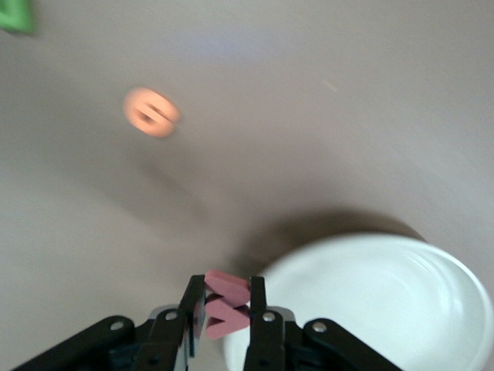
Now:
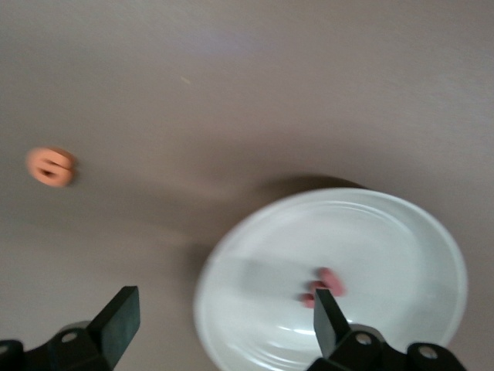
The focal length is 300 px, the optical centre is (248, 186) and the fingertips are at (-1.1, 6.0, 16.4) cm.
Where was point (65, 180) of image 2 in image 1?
[162, 132]
